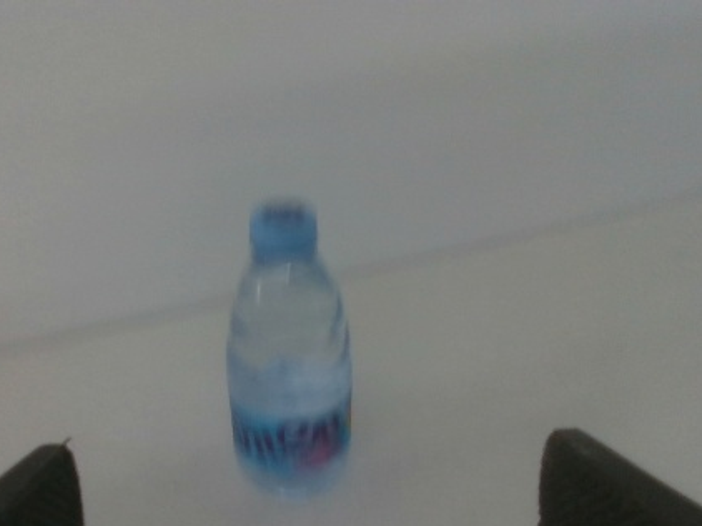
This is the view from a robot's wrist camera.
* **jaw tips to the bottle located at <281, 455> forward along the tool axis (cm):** 23
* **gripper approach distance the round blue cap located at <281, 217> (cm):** 24
